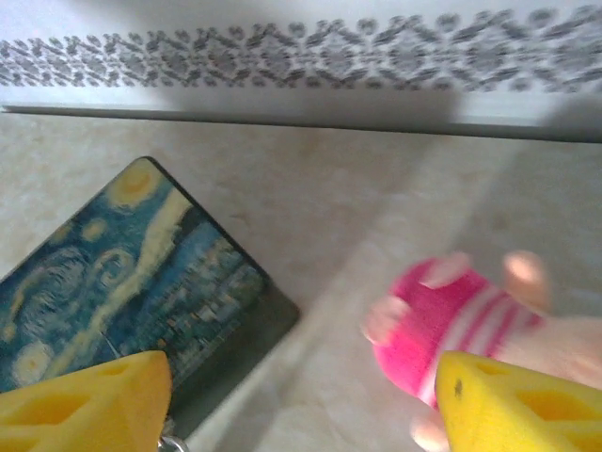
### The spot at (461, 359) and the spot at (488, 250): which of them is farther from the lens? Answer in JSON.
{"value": "spot at (488, 250)"}

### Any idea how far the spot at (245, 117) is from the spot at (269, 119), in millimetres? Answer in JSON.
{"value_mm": 32}

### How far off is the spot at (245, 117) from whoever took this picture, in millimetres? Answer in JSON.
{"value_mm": 431}

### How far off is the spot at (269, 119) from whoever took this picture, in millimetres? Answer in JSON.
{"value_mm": 419}

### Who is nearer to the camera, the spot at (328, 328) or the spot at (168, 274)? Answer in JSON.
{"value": "spot at (168, 274)"}

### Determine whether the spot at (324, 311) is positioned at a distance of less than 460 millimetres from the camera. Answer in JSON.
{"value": true}

